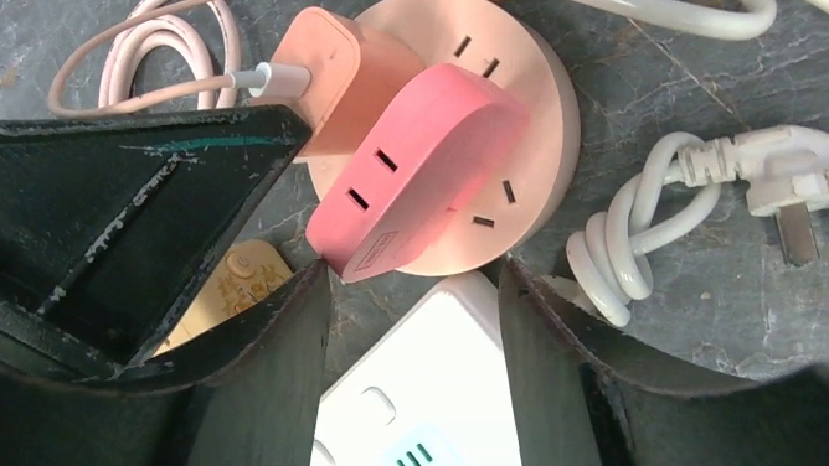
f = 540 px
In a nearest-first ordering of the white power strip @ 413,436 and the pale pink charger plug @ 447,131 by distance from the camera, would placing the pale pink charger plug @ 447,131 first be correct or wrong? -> correct
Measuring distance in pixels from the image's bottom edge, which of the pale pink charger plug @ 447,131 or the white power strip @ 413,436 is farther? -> the pale pink charger plug
